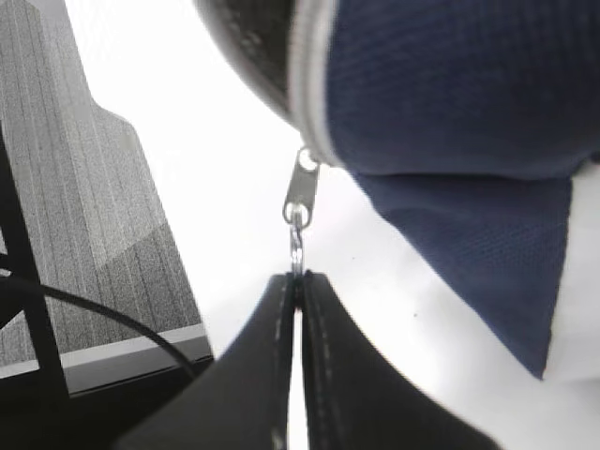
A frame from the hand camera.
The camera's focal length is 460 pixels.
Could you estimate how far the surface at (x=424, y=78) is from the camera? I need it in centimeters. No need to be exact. 8 cm
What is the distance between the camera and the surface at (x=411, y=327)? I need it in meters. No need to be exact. 0.20 m
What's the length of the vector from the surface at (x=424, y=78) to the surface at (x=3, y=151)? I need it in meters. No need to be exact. 0.39 m
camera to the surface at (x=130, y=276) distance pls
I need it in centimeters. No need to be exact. 127 cm
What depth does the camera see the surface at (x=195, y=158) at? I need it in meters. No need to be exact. 0.28 m
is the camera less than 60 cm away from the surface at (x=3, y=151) yes
